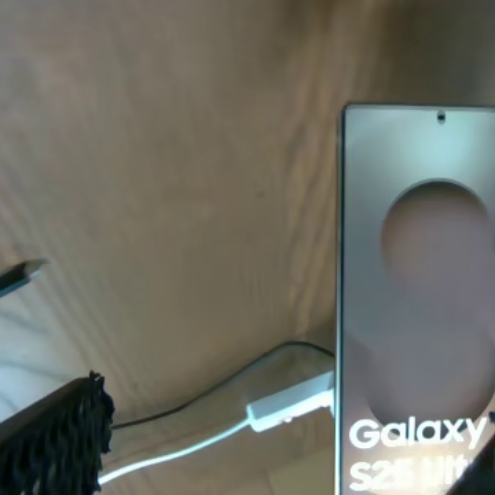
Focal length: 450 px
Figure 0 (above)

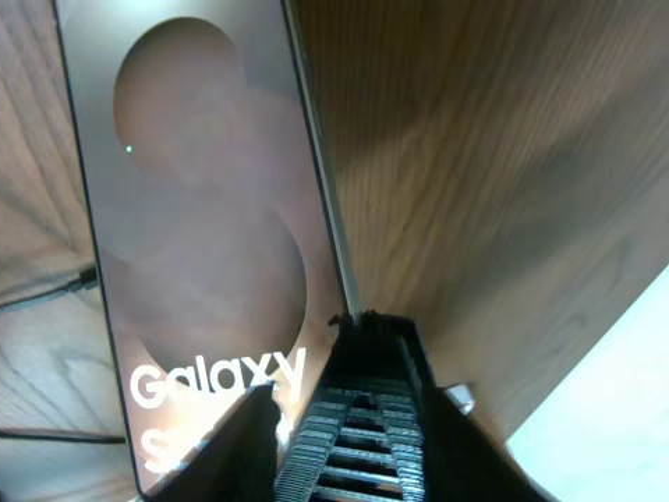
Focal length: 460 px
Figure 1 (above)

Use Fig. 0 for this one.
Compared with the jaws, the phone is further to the right in the image.
